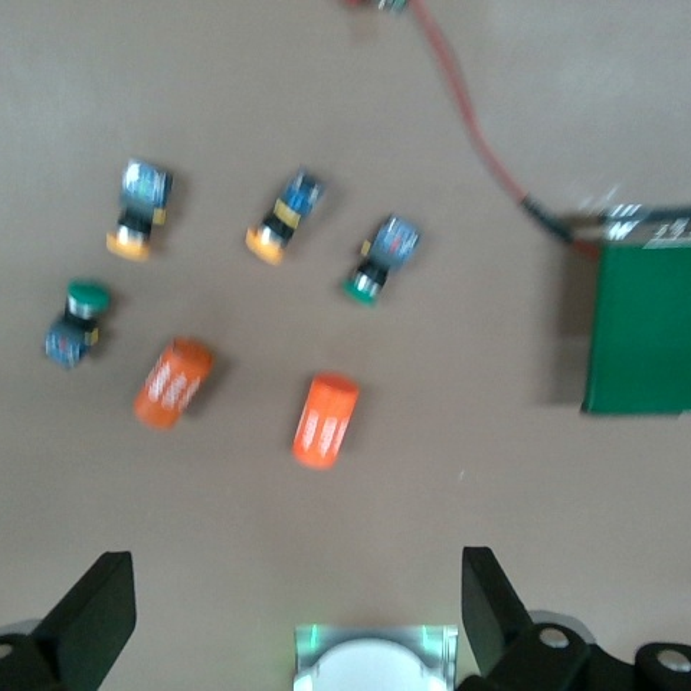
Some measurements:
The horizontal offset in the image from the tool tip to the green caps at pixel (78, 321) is 234 mm to the left.
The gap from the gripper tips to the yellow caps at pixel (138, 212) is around 406 mm.
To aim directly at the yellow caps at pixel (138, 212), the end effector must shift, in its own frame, up.
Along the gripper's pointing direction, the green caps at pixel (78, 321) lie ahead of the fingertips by 365 mm.
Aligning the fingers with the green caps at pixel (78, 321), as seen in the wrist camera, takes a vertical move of 59 mm up.
